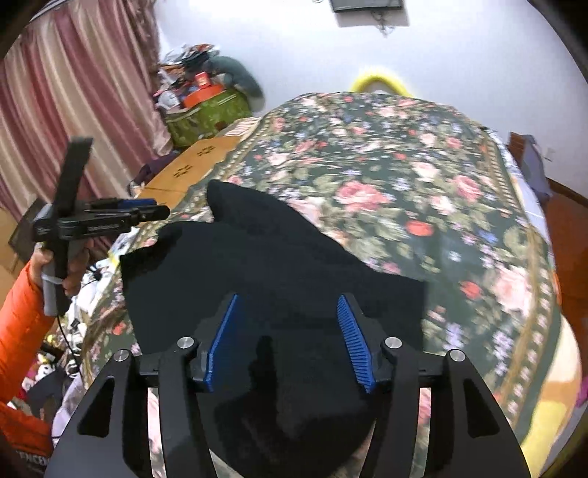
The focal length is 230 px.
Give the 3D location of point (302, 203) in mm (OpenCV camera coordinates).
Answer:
(19, -50, 276)

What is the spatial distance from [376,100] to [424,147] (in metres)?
0.26

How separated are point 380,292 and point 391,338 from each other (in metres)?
0.12

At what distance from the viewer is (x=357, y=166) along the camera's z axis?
310mm

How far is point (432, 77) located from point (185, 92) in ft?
5.58

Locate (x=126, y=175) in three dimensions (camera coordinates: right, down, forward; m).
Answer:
(-1.190, -0.503, 1.317)

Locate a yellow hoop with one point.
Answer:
[378, 83]

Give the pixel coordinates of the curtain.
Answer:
(73, 110)

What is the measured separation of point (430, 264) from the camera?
7.63 inches

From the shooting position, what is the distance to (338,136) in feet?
1.67

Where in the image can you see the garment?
(279, 265)

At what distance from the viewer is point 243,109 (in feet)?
4.95

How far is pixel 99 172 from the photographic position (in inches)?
44.15

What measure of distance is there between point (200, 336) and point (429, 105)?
726mm

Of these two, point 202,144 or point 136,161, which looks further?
point 136,161

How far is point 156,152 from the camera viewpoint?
1.51 meters

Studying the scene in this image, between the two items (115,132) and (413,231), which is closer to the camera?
(413,231)

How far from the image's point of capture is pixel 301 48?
3.459 ft

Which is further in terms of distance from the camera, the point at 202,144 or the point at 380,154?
the point at 202,144

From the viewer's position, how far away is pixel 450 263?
18.7 centimetres
